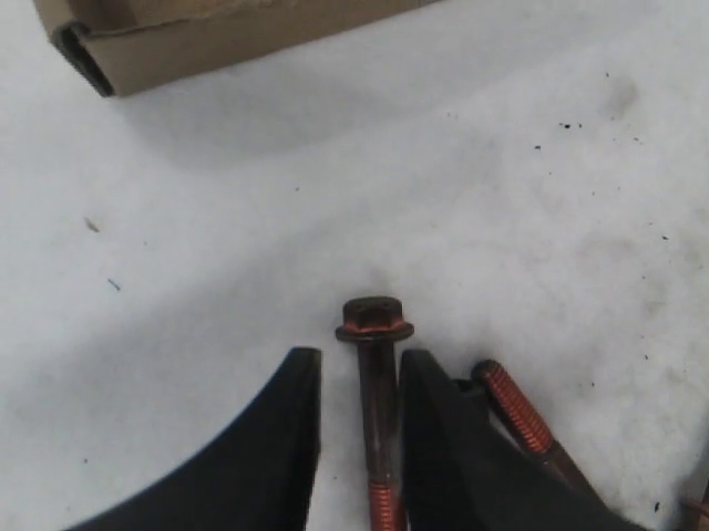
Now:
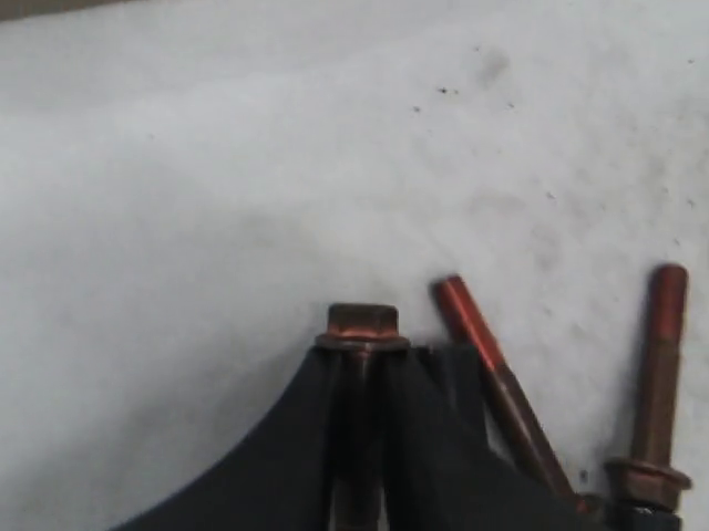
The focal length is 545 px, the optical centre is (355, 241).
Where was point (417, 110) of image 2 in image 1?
[537, 148]
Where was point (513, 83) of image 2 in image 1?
[642, 113]
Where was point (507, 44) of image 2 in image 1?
[642, 68]
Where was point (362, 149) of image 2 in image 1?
[479, 195]
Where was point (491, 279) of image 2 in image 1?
[593, 325]
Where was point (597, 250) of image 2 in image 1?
[705, 294]
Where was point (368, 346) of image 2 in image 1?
moved
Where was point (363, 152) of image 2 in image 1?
[480, 198]
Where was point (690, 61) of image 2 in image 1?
out of view
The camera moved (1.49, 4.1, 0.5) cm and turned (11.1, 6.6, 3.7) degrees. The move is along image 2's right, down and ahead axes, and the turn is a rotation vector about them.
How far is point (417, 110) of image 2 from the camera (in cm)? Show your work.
Match in image 1: (537, 148)
Lens distortion: small
Corrected for the turn = (537, 148) rotated by (-11.1, -6.6, -3.7) degrees = (464, 247)
Parallax in y = 247 - 110 = 137 px
Pixels from centre = 247 - 241 = 6 px
Depth = (focal length * move down - pixels from centre * move ahead) / parallax = (545 * 4.1 - 6 * 0.5) / 137 = (2234.5 - 3) / 137 = 2231.5 / 137 = 16.3 cm
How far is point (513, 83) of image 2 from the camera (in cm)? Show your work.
Match in image 1: (642, 113)
Lens distortion: small
Corrected for the turn = (642, 113) rotated by (-11.1, -6.6, -3.7) degrees = (555, 210)
Parallax in y = 210 - 83 = 127 px
Pixels from centre = 210 - 241 = -31 px
Depth = (focal length * move down - pixels from centre * move ahead) / parallax = (545 * 4.1 - (-31) * 0.5) / 127 = (2234.5 - (-15.5)) / 127 = 2250 / 127 = 17.7 cm
